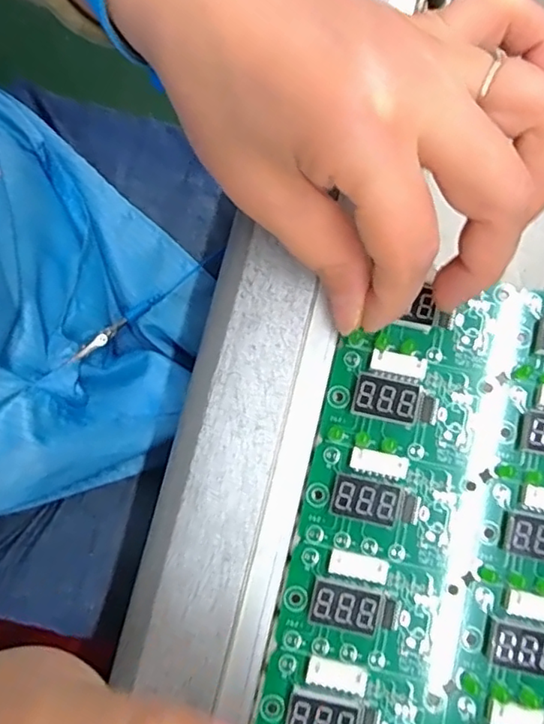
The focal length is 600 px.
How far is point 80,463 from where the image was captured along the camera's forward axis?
360 mm

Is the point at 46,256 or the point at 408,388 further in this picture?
the point at 46,256

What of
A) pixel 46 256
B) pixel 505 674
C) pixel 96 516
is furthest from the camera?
pixel 96 516

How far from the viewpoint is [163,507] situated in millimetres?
210

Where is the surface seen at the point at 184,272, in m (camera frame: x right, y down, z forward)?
(-0.057, -0.059, 0.406)

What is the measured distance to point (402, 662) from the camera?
0.20 m

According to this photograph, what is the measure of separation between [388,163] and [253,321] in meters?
0.08

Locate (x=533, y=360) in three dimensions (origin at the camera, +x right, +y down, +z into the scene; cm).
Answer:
(9.8, -0.1, 21.8)

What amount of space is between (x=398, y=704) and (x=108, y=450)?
0.23 m

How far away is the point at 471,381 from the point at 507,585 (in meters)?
0.07

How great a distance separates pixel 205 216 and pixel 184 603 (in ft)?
0.89

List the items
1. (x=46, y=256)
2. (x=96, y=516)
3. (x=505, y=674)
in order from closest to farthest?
1. (x=505, y=674)
2. (x=46, y=256)
3. (x=96, y=516)

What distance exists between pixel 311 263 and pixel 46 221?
8.40 inches

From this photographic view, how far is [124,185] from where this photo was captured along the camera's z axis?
1.325 feet

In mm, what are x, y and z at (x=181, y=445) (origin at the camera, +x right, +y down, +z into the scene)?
(-32, 30, 215)

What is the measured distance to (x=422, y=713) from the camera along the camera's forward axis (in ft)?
0.66

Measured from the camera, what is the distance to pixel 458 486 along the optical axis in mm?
214

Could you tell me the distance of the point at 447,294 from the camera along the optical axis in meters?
0.20

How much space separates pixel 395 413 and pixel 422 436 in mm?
15

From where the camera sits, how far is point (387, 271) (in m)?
0.18

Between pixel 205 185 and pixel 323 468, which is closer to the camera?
pixel 323 468

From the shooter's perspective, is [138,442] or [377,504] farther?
[138,442]

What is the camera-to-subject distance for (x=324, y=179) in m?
0.17
